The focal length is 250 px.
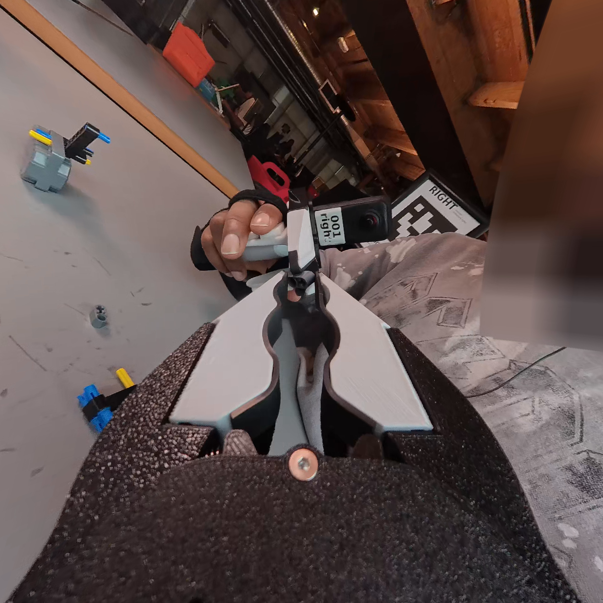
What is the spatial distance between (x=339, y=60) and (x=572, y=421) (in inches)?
259.20

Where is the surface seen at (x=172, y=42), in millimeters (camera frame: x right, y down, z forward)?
(-1015, -2041, 1991)

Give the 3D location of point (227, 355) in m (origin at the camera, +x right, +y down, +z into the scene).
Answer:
(-0.024, 0.018, 0.082)

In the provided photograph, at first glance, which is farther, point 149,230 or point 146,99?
point 146,99

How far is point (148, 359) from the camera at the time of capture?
190 mm

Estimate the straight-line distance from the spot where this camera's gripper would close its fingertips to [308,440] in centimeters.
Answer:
19.1

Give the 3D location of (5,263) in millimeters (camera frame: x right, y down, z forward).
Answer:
(-188, -24, 161)

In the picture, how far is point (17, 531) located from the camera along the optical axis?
3.94 inches

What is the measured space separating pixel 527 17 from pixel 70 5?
3449 mm

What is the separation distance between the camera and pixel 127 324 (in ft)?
0.642

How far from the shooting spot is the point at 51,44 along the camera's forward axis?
1.390 feet

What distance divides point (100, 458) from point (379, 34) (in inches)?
186.76

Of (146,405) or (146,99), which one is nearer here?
(146,405)

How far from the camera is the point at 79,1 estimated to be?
0.707 metres

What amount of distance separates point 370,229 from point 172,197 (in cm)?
32.2

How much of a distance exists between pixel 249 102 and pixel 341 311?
3.967 metres

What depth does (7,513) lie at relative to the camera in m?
0.101

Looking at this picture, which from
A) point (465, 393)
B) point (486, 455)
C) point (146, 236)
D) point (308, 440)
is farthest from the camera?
point (146, 236)

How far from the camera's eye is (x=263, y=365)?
7.9 centimetres

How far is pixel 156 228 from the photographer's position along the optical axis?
0.313 metres

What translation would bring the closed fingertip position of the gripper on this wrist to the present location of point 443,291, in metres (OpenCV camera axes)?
(0.169, 0.003, 0.148)

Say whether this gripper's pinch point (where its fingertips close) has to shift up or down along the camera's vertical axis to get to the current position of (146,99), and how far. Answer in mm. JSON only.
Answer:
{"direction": "up", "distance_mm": 410}

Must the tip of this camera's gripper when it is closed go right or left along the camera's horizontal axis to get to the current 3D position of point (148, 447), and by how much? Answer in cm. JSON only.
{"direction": "left", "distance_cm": 3.5}

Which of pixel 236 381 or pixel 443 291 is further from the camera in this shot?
pixel 443 291

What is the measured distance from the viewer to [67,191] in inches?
9.53

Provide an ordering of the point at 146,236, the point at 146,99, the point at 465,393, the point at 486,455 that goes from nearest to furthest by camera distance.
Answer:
the point at 486,455
the point at 465,393
the point at 146,236
the point at 146,99

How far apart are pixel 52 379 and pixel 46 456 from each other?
40mm
